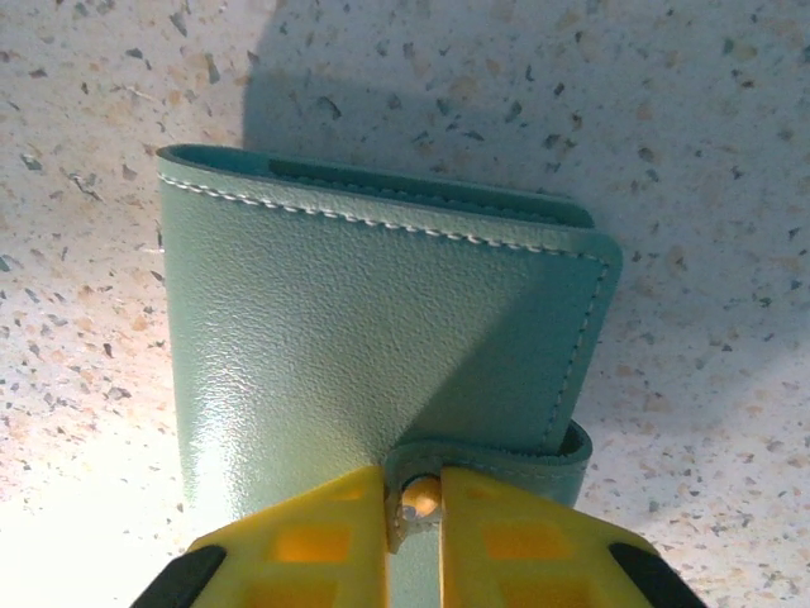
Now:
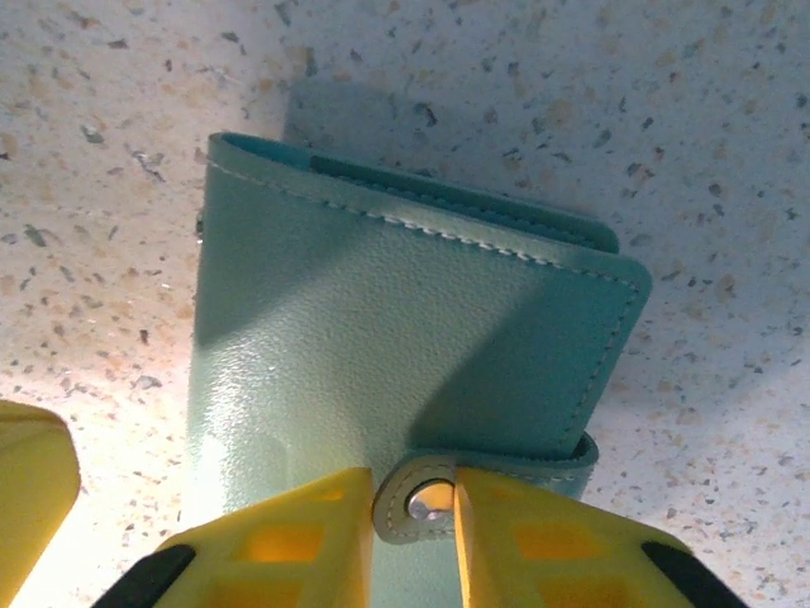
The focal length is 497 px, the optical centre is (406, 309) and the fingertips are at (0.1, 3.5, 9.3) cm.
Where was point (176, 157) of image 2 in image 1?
[107, 176]
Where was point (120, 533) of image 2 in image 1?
[118, 538]
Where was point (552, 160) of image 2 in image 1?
[464, 140]
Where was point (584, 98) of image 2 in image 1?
[486, 71]
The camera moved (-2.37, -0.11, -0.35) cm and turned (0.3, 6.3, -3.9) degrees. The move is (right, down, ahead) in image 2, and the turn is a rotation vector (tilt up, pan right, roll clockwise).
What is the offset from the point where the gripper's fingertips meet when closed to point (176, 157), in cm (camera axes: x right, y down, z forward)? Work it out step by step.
In image 1: (107, 176)
Lens distortion: small
Without the rotation = (107, 176) rotated by (-0.3, -6.3, 3.9) degrees = (38, 145)
Shift in x = 38 − 176 = -138 px
Pixels from centre = 38 − 406 = -368 px
Depth = (focal length × move right − pixels from centre × move ahead) / shift = (497 × (-2.37) − (-368) × (-0.35)) / (-138) = (-1177.89 − 128.8) / (-138) = -1306.69 / (-138) = 9.5 cm
Right of the camera = (x − centre x) × depth / focal length = (176 − 406) × 9.5 / 497 = -4.4 cm
Down from the camera = (y − centre y) × depth / focal length = (157 − 309) × 9.5 / 497 = -2.9 cm
From the fingertips = (right, down, depth) − fingertips = (-4.4, -2.9, 9.5) − (0.1, 3.5, 9.3) = (-4.5, -6.4, 0.2) cm
Would closing now pinch that exact spot? no
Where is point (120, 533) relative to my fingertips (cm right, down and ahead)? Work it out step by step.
In image 1: (118, 538)
Lens distortion: small
Without the rotation = (118, 538) rotated by (-0.3, -6.3, 3.9) degrees = (22, 535)
Shift in x = 22 − 120 = -98 px
Pixels from centre = 22 − 406 = -384 px
Depth = (focal length × move right − pixels from centre × move ahead) / shift = (497 × (-2.37) − (-384) × (-0.35)) / (-98) = (-1177.89 − 134.4) / (-98) = -1312.29 / (-98) = 13.4 cm
Right of the camera = (x − centre x) × depth / focal length = (120 − 406) × 13.4 / 497 = -7.7 cm
Down from the camera = (y − centre y) × depth / focal length = (533 − 309) × 13.4 / 497 = 6.0 cm
From the fingertips = (right, down, depth) − fingertips = (-7.7, 6.0, 13.4) − (0.1, 3.5, 9.3) = (-7.8, 2.5, 4.1) cm
Would closing now pinch that exact spot? no
